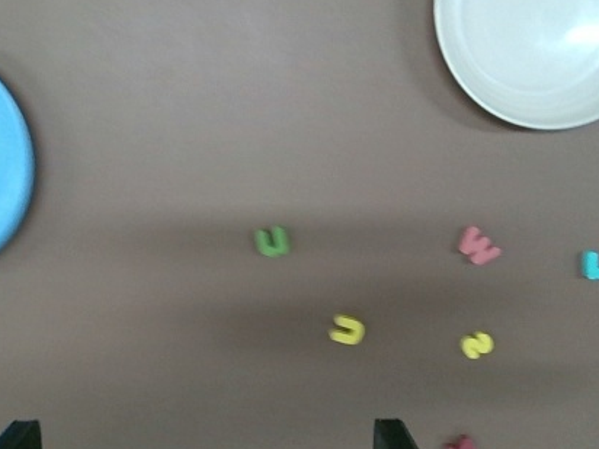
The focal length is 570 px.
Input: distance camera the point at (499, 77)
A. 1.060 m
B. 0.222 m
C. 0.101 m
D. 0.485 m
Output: D. 0.485 m
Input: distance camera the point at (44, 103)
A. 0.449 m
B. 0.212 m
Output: A. 0.449 m
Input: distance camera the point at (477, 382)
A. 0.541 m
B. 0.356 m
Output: A. 0.541 m
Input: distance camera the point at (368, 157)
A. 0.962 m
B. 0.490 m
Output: B. 0.490 m
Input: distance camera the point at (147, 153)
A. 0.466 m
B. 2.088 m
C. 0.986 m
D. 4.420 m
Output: A. 0.466 m
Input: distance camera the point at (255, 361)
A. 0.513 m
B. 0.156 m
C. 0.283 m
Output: A. 0.513 m
